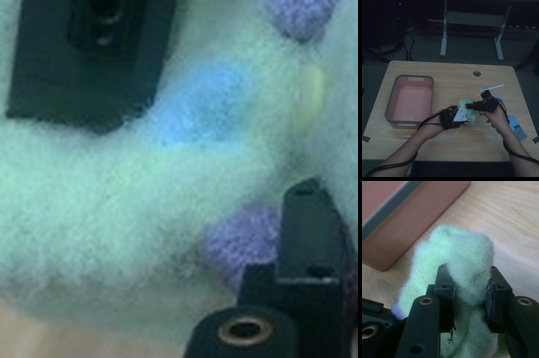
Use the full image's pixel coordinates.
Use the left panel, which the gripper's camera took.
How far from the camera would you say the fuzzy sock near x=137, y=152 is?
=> Roughly 98 millimeters.
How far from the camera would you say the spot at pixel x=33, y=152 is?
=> Roughly 100 millimeters.
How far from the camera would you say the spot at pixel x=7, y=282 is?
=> Roughly 94 millimeters.
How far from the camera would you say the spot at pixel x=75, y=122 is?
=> Roughly 101 millimeters.
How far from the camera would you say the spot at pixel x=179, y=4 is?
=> Roughly 102 millimeters.
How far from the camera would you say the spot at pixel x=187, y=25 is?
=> Roughly 101 millimeters.
